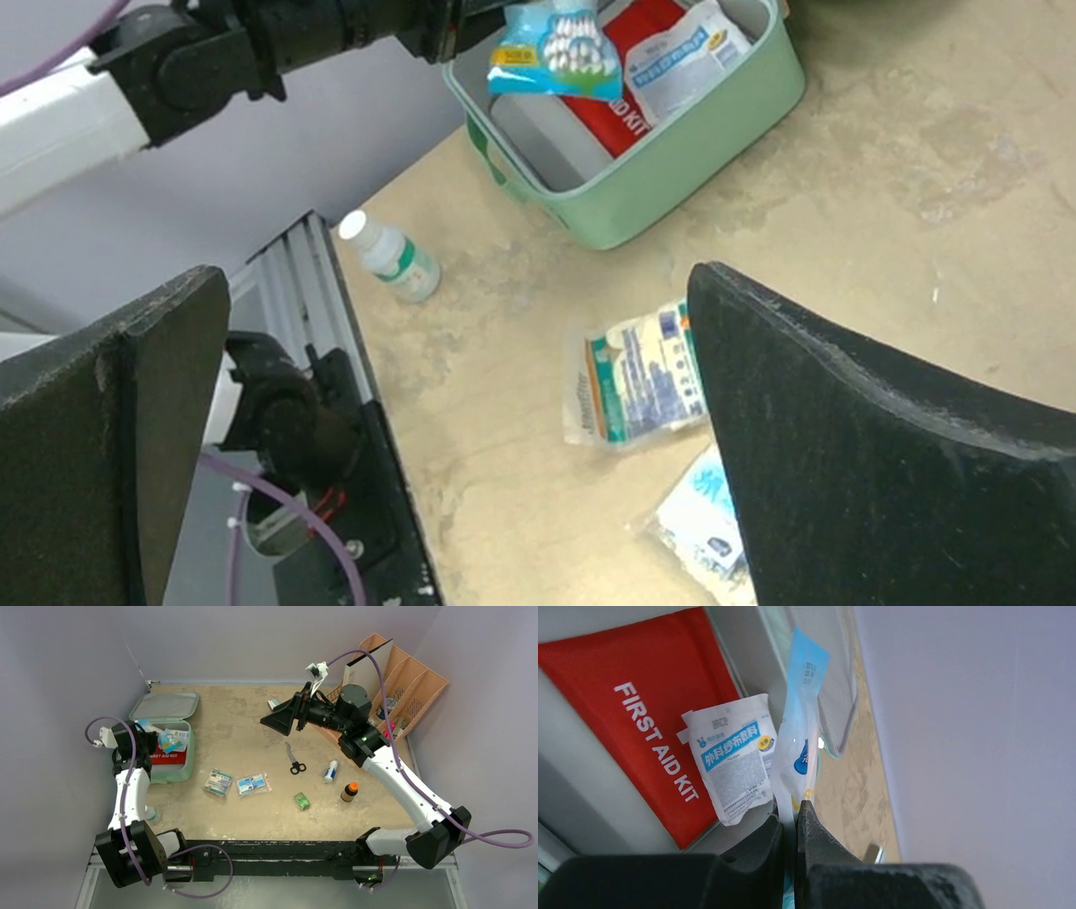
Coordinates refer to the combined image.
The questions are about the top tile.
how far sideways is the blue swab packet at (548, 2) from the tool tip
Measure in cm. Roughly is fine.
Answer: 6 centimeters to the right.
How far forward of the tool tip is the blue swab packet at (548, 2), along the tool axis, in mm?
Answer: Approximately 352 millimeters.
